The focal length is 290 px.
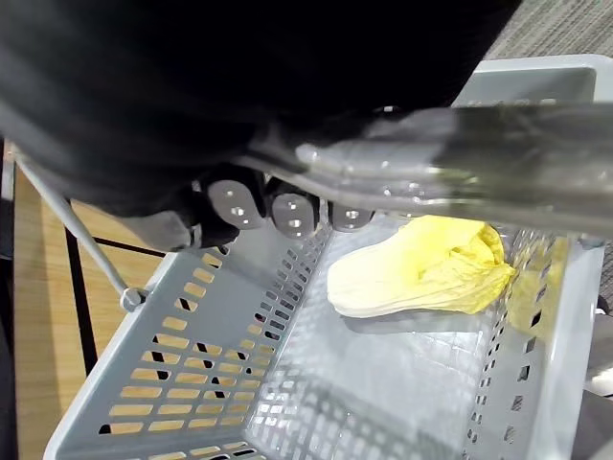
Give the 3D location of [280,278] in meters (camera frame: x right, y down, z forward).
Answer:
(-0.020, 0.040, 0.315)

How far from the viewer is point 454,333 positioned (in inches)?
10.40

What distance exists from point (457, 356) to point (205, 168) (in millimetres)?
280

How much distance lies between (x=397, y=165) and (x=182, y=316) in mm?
215

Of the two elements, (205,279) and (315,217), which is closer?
(315,217)

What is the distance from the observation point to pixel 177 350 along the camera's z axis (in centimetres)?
22.6

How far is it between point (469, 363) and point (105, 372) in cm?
28.4

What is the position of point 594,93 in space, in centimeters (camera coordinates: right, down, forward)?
(13.4, -6.7, 12.8)

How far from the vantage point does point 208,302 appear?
243 millimetres

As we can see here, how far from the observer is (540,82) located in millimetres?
148

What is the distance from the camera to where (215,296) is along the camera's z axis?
0.25 m

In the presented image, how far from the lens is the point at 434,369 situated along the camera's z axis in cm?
26.6

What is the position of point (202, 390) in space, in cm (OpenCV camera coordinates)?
(-8.6, 13.3, 25.8)

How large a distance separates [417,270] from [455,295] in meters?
0.04

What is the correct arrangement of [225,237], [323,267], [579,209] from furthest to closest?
[323,267]
[225,237]
[579,209]

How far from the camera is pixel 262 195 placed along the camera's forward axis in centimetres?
8.4

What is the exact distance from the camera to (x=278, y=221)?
0.09 metres

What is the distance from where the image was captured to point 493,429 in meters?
0.15

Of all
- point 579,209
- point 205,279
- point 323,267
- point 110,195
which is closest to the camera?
point 579,209

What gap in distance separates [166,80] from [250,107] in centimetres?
1.5

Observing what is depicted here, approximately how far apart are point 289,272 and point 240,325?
79 millimetres

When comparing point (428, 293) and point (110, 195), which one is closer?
point (110, 195)
